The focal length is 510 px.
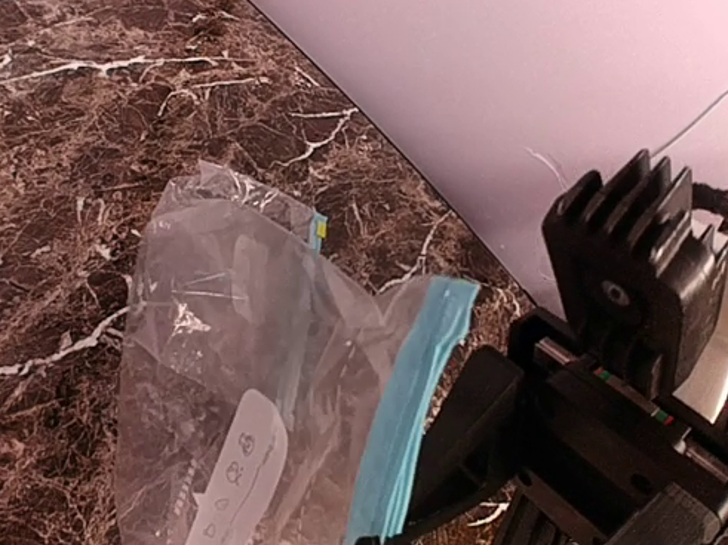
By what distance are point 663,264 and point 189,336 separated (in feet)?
1.001

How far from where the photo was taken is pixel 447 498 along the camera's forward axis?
0.161 metres

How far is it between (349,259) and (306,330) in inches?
4.05

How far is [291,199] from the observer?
45.4 cm

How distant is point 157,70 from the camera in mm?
454

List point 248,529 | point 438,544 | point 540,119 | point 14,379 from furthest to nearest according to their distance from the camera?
point 540,119 → point 438,544 → point 248,529 → point 14,379

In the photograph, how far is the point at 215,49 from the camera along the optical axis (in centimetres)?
52.3

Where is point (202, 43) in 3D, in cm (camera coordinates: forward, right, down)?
(51.6, -18.2, -25.9)

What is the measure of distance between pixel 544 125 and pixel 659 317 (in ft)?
1.812

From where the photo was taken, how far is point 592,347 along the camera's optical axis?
0.449ft

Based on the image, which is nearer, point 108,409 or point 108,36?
point 108,409

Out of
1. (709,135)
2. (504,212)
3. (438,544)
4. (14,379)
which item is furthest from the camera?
(504,212)

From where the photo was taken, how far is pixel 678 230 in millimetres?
83

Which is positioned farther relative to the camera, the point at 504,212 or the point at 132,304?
the point at 504,212

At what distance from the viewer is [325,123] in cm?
56.4

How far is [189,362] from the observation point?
12.65 inches

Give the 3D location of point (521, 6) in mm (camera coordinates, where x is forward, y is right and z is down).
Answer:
(536, 187, -321)

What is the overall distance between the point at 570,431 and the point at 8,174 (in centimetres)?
38.6

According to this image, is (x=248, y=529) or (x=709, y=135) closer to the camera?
(x=248, y=529)

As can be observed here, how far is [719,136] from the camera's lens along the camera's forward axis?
0.477 meters

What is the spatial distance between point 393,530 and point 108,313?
28.3 centimetres

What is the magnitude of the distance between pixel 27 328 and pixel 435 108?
0.547 m

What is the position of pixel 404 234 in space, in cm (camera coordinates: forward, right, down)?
(53.6, 4.2, -4.0)
